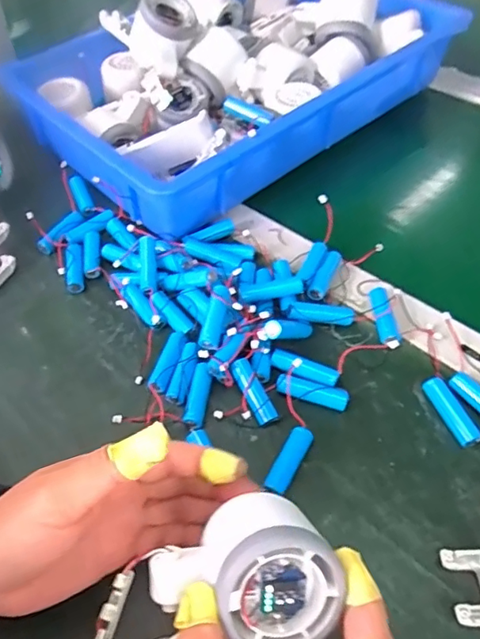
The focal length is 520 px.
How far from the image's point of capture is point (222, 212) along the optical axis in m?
0.50

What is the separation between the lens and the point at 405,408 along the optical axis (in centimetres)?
38.7

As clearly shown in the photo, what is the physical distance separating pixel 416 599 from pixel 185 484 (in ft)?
0.49

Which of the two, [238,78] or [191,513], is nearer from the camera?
[191,513]

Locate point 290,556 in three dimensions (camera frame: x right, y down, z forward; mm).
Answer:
(21, 105, 226)

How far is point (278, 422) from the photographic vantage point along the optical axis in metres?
0.38

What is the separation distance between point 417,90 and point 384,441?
17.58 inches

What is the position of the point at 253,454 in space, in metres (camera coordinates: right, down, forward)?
(0.008, 0.096, 0.365)

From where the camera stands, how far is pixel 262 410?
361 millimetres

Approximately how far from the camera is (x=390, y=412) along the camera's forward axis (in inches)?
15.18

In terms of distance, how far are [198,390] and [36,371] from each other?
0.429ft

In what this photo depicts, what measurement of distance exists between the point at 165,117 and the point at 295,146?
13.5cm

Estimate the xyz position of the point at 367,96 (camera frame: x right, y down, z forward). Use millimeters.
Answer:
(118, -211, 538)

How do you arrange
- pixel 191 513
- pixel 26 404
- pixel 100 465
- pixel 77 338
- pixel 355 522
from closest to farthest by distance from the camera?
pixel 100 465, pixel 191 513, pixel 355 522, pixel 26 404, pixel 77 338

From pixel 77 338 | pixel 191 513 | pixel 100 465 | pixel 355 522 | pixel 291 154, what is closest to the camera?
pixel 100 465

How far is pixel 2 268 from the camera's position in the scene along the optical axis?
45.8 centimetres

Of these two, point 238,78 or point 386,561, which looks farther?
point 238,78

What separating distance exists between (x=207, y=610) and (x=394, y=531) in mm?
157

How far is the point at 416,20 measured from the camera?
0.59m

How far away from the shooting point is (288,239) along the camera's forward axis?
1.633 ft

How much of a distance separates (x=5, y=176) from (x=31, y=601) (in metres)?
0.43

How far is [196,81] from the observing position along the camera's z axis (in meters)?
0.54

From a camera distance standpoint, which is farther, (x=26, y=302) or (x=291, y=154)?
(x=291, y=154)
